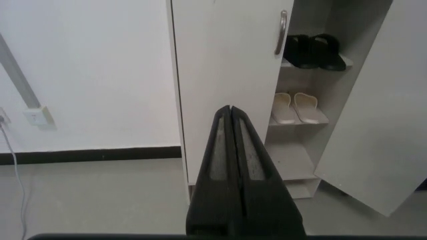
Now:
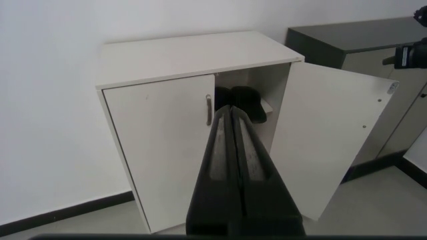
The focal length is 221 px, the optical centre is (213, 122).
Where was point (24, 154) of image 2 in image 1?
[86, 82]
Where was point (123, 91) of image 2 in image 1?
out of view
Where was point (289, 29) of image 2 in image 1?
out of view
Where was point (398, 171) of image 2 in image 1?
out of view
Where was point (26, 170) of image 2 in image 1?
[85, 100]
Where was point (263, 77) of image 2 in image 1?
[345, 24]
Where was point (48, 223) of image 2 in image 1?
[95, 162]
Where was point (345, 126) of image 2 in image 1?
out of view
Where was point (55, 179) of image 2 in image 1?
[108, 116]
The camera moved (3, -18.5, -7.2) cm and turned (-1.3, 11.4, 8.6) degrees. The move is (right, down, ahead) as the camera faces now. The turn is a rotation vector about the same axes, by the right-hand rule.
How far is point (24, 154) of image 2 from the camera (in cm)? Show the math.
Same point in image 1: (86, 82)
Lens distortion: small
With the camera's turn undone = (86, 82) rotated by (1.3, -11.4, -8.6) degrees = (12, 96)
Parallax in y = 96 - 154 = -58 px
Pixels from centre = 96 - 122 = -26 px
Depth = (focal length * move down - pixels from centre * move ahead) / parallax = (221 * (-18.5) - (-26) * (-7.2)) / (-58) = (-4088.5 - 187.2) / (-58) = -4275.7 / (-58) = 73.7 cm
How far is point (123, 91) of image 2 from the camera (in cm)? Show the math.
Same point in image 1: out of view, so can't triangulate
Estimated depth ≈ 42.7 cm
